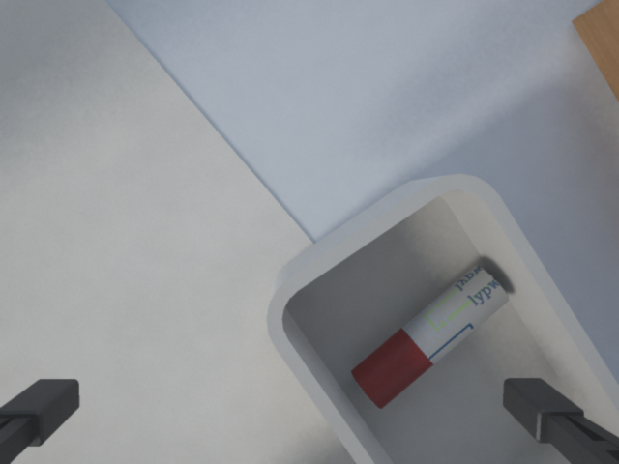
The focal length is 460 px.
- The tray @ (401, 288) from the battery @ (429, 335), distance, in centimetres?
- That's roughly 2.4 cm.
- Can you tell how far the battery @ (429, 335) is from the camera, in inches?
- It's 6.7 in away.
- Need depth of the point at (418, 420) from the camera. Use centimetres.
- 19.2 cm.
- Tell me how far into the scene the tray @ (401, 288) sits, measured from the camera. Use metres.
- Maybe 0.187 m.
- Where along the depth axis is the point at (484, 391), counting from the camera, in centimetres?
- About 19.2 cm from the camera.
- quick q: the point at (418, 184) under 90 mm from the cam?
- nope
